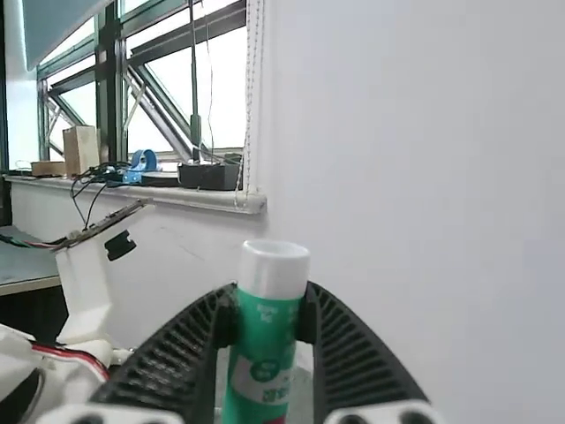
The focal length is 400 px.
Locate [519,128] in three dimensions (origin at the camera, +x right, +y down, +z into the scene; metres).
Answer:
(0.250, -0.092, 0.436)

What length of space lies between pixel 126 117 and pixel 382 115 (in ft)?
3.835

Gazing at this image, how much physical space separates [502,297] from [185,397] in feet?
1.519

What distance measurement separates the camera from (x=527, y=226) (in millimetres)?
439

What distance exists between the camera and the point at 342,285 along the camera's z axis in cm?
60.4

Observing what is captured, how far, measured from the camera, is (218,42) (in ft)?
3.345

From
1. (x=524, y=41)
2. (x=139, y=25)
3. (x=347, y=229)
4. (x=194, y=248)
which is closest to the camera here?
(x=524, y=41)

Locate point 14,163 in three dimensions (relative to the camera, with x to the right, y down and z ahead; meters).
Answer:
(-1.573, -0.277, 2.271)

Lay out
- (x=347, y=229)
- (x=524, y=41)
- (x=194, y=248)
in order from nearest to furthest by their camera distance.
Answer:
(x=524, y=41) → (x=347, y=229) → (x=194, y=248)

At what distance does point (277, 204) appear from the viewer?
2.294 ft

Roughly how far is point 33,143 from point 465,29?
8.155 ft

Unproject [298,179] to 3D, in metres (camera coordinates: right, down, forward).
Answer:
(0.014, -0.055, 0.660)

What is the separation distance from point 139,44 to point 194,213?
0.795 meters

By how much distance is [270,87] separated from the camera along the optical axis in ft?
2.265

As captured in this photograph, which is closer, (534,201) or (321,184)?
(534,201)

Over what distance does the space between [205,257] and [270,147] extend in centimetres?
29.9

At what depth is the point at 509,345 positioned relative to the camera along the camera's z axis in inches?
17.81

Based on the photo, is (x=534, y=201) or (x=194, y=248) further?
(x=194, y=248)

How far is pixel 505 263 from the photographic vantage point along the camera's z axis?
17.90 inches

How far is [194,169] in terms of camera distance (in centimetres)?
91.5

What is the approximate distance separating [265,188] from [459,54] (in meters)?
0.378

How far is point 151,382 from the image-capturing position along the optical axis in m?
0.083

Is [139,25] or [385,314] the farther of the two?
[139,25]
